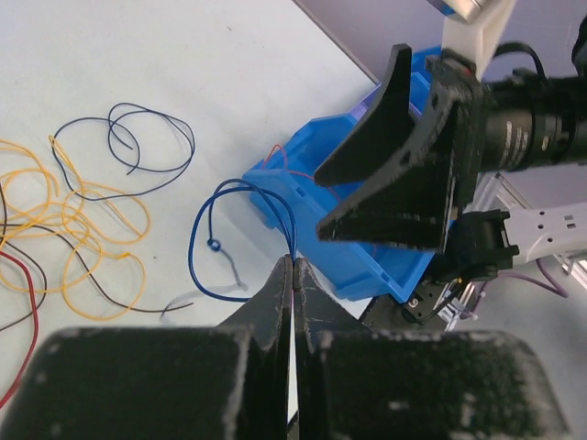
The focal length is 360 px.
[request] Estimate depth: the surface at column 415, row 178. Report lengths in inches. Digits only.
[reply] 8
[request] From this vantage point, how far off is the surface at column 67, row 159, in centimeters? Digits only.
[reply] 42
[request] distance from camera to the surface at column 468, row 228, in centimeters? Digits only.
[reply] 47
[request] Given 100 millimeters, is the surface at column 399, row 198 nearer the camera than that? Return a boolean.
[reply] False
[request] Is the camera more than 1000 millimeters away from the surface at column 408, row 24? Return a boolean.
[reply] False
